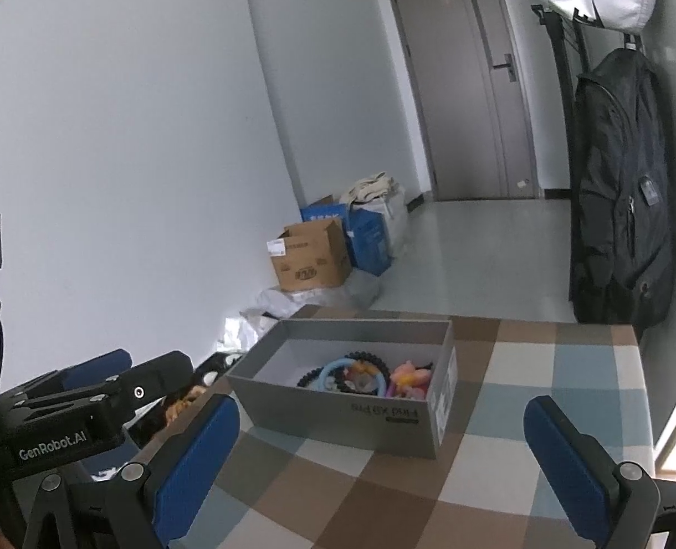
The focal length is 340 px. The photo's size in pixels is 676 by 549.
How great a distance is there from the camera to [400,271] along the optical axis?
5.256 ft

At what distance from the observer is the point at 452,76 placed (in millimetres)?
2110

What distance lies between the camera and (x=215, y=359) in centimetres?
116.7

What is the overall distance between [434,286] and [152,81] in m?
1.367

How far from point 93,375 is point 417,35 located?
2.776m

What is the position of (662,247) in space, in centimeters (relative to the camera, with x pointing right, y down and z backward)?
(43.3, -4.8, -30.5)

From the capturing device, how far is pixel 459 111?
2213 mm

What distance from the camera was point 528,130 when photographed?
1972 mm

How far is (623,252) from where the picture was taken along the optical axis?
1.138ft

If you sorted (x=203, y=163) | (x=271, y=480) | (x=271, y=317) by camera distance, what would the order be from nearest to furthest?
(x=271, y=480)
(x=203, y=163)
(x=271, y=317)

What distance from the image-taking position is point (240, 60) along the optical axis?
1.190 meters

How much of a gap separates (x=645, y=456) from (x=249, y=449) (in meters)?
0.329

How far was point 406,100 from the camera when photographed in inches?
92.60

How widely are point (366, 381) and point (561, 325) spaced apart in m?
0.219

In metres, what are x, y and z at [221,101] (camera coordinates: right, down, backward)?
(-0.470, -0.675, -1.161)

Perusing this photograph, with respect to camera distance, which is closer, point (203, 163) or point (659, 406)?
point (659, 406)

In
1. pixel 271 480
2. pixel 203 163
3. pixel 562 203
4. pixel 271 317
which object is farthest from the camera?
pixel 562 203

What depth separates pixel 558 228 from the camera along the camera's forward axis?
160.7 centimetres

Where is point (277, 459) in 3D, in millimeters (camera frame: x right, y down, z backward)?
(-57, 157, -261)

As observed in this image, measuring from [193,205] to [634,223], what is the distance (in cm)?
122.2

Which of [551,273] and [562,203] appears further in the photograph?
[562,203]

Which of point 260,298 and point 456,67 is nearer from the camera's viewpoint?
point 260,298

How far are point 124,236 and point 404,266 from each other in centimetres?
123.1
